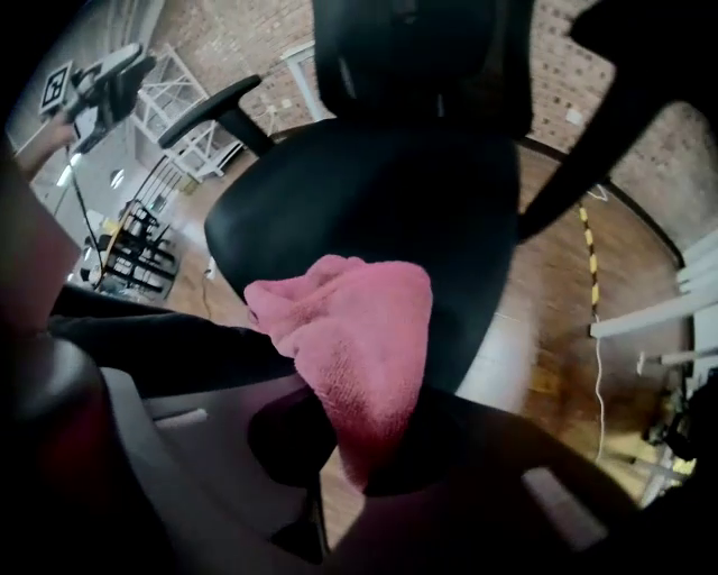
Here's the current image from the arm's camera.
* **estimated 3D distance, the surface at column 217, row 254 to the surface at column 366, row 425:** 28 cm
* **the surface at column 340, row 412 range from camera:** 7 cm
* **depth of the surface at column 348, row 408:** 7 cm
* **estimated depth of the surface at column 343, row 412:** 7 cm
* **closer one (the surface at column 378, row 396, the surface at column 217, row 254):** the surface at column 378, row 396
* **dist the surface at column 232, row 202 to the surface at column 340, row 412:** 30 cm
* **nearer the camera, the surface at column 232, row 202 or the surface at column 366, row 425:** the surface at column 366, row 425
